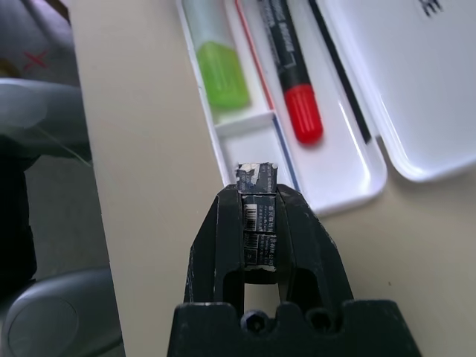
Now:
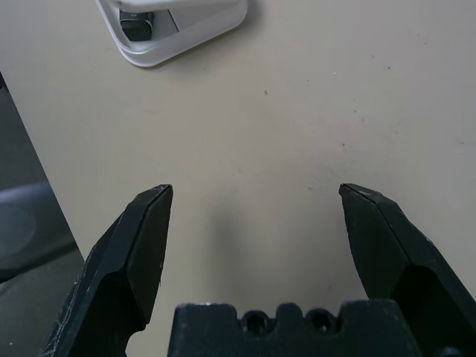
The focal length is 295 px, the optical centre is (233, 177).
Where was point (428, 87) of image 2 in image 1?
out of view
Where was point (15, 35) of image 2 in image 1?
[123, 170]
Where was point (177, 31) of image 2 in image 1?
hidden
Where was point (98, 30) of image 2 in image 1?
[210, 179]
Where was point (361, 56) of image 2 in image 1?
out of view
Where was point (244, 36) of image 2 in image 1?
[371, 215]
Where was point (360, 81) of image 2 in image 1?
out of view
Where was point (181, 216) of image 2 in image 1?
out of view
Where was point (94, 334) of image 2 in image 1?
on the gripper
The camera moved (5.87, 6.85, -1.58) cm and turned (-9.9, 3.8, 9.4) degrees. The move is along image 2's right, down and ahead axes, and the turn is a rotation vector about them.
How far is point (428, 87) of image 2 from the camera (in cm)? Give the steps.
In image 1: out of view, so can't triangulate
Depth ≈ 17.5 cm
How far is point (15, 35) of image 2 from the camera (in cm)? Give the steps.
In image 1: (123, 170)
Lens distortion: small
Without the rotation = (123, 170) rotated by (9.9, -3.8, -9.4) degrees = (94, 138)
Disparity in y = 138 − 35 = 103 px
Pixels from centre = 138 − 177 = -39 px
Depth = (focal length × move down − pixels from centre × move ahead) / disparity = (295 × 6.85 − (-39) × (-1.58)) / 103 = (2020.75 − 61.62) / 103 = 1959.13 / 103 = 19.0 cm
